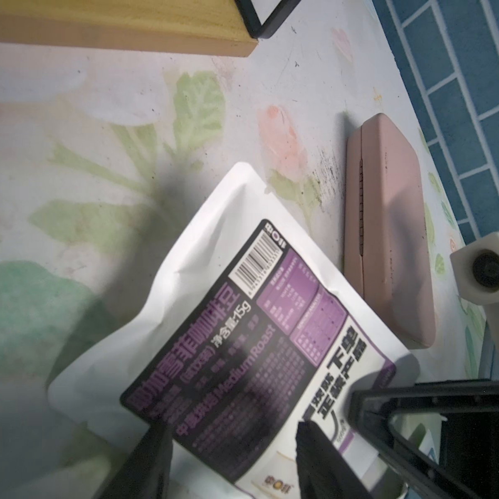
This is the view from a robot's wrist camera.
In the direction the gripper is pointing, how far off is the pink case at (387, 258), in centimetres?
9.0 cm.
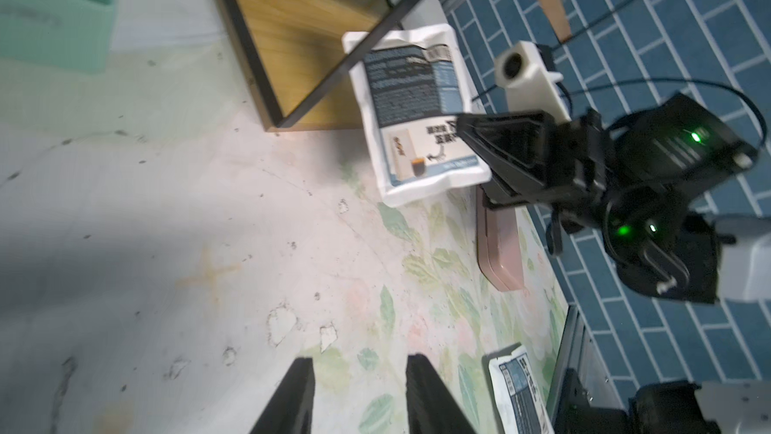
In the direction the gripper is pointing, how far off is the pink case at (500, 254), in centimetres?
22.9 cm.
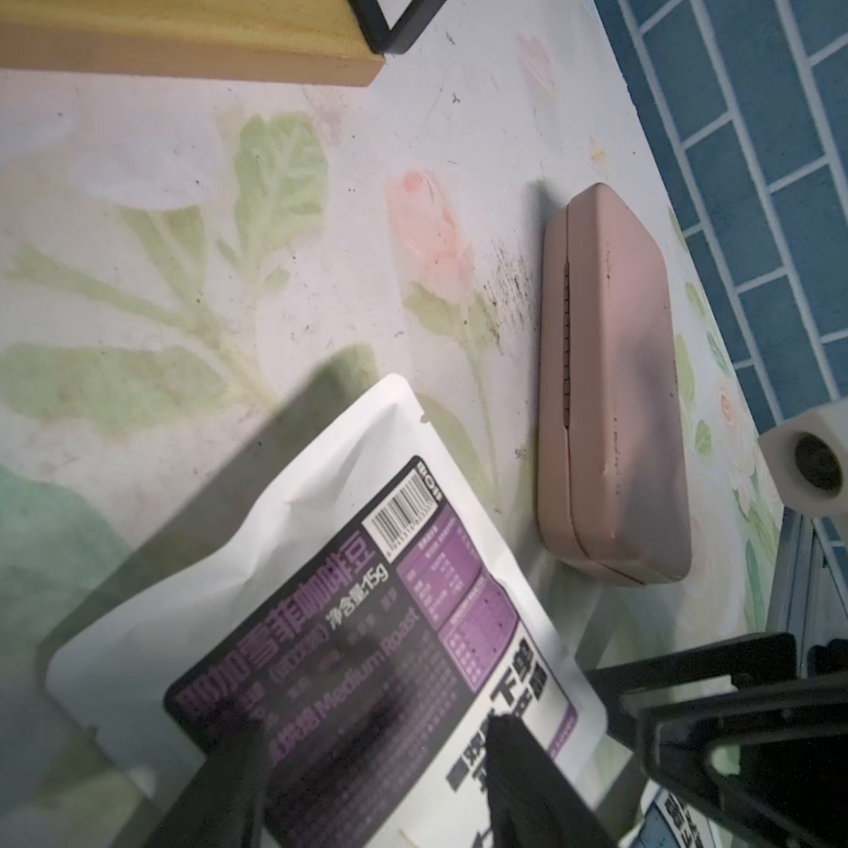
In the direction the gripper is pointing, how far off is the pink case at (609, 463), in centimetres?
8.4 cm.
